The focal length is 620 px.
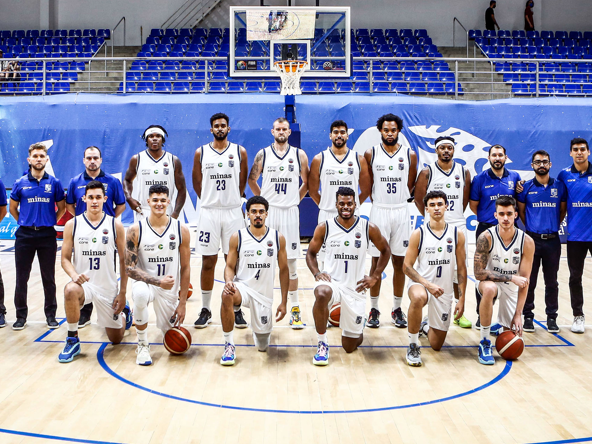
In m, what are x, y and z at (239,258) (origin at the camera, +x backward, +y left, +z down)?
(-5.84, 0.53, 0.34)

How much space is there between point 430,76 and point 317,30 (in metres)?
4.61

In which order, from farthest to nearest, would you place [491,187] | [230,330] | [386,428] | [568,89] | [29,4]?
[29,4], [568,89], [491,187], [230,330], [386,428]

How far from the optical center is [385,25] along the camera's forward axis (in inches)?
830

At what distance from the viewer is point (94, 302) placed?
5.87 metres

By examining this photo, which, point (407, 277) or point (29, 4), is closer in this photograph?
point (407, 277)

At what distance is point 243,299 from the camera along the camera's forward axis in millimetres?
5776

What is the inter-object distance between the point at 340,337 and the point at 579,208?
9.50 feet

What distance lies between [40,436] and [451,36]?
19933 mm

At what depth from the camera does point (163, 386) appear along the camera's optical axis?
518cm

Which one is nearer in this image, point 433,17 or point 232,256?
point 232,256

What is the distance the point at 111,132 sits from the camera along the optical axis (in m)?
13.6

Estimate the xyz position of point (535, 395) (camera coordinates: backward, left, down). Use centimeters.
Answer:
(-518, -190, 138)

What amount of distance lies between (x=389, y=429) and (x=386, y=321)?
2963mm

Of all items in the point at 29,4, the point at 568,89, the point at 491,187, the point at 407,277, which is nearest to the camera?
the point at 491,187

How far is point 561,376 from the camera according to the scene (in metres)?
5.62

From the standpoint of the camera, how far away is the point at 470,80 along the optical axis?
53.9 ft

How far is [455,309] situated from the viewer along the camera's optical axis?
6.21 metres

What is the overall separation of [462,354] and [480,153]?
8499 mm

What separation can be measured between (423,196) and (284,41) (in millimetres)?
6405

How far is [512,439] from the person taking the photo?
436 centimetres

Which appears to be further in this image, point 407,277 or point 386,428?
point 407,277

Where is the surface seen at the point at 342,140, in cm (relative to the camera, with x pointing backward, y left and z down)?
(-698, -51, -91)
